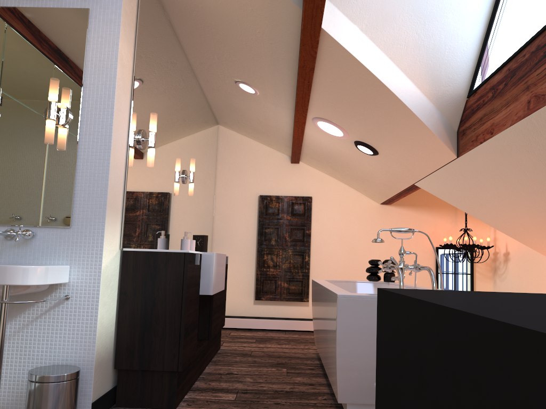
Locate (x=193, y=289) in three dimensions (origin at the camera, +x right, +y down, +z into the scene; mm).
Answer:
(-463, 387, 2765)

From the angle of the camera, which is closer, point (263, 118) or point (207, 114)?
point (263, 118)

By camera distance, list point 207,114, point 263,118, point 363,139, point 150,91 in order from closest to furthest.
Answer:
point 150,91 → point 363,139 → point 263,118 → point 207,114

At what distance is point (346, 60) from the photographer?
2.79 meters

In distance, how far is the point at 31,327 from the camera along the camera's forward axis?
7.60ft

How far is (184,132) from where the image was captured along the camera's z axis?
403cm

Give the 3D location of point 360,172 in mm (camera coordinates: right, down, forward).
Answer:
(916, -537, 4962)

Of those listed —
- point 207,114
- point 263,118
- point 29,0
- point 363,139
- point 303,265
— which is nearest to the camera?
point 29,0

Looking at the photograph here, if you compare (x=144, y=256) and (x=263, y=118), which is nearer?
(x=144, y=256)

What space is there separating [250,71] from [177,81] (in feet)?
1.90

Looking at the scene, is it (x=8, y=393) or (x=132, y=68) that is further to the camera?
(x=132, y=68)

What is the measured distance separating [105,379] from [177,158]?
1.89 m

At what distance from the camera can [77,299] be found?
2322 mm

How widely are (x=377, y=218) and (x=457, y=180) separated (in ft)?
7.71

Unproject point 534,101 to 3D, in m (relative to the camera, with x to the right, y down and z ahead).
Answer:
(1.25, -0.58, 2.27)

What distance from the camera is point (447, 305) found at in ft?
1.30

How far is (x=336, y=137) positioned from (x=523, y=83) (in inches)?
79.8

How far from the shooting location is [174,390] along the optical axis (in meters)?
2.55

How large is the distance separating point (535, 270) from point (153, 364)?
3.92 meters

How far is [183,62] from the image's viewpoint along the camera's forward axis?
3.91 m

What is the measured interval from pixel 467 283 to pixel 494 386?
586 centimetres

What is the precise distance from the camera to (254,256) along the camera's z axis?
578 centimetres

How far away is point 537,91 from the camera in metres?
2.24
